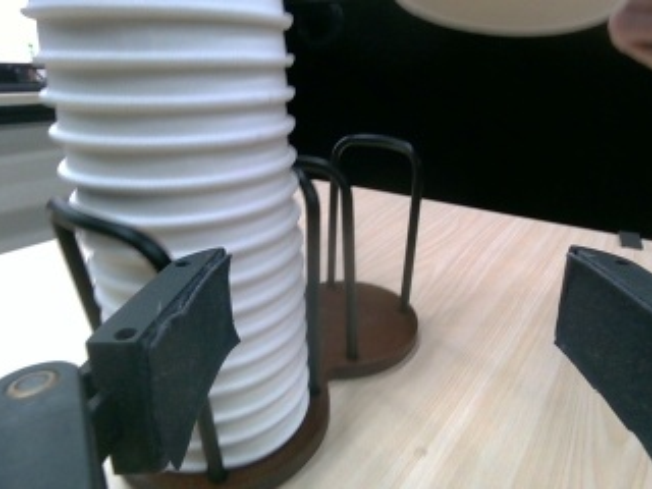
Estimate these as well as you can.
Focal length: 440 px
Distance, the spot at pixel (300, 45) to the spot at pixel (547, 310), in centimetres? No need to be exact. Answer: They're about 134 centimetres apart.
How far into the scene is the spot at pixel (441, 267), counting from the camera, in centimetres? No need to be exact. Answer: Its depth is about 41 centimetres.
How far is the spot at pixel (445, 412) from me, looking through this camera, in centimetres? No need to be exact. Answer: 24 centimetres or so.
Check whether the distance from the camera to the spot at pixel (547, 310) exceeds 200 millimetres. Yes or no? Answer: Yes
